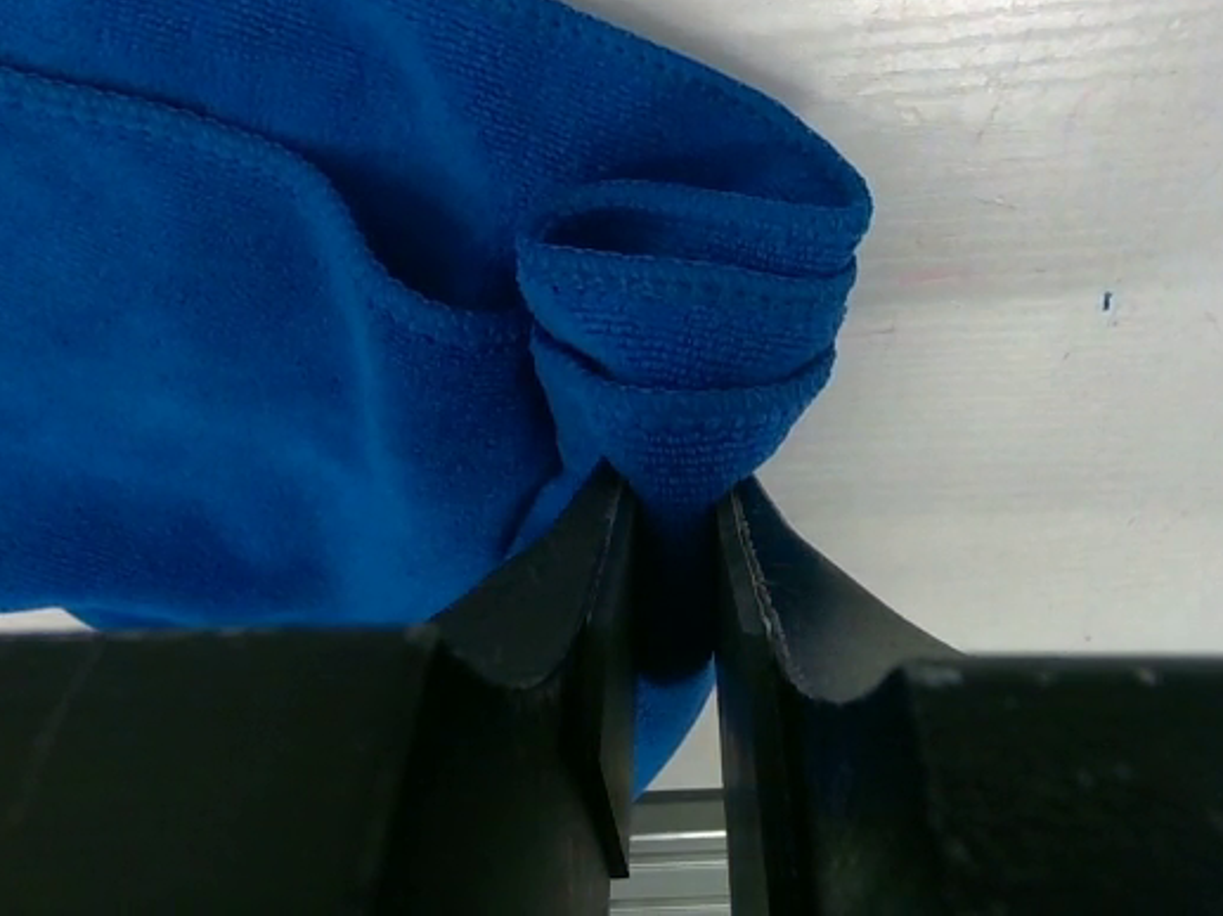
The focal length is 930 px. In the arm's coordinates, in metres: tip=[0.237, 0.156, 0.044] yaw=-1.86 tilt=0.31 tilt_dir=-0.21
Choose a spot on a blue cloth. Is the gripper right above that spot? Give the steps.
Blue cloth: pixel (318, 240)
Going straight down, the gripper lands at: (677, 474)
Offset right in the image ~ -0.063 m
Offset up in the image ~ 0.028 m
Image right, in the arm's axes = (cos(yaw), sin(yaw)) = (cos(-1.86), sin(-1.86)) = (-0.285, -0.958)
Image up, in the arm's axes = (-sin(yaw), cos(yaw)) = (0.958, -0.285)
Move = offset right * image right + offset up * image up = -0.063 * (-0.285, -0.958) + 0.028 * (0.958, -0.285) = (0.045, 0.052) m
Goal = tip + move = (0.237, 0.156) + (0.045, 0.052) = (0.282, 0.208) m
Distance to move = sqrt(0.045**2 + 0.052**2) = 0.069 m
Lined up (within 0.02 m)? 0.069 >= 0.02, so no
